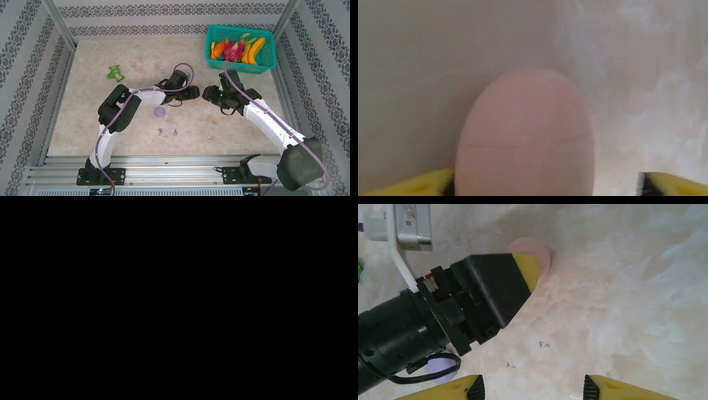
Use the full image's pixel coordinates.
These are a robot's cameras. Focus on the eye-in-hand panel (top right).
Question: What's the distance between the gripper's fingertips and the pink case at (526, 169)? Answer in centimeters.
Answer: I estimate 1.9 cm.

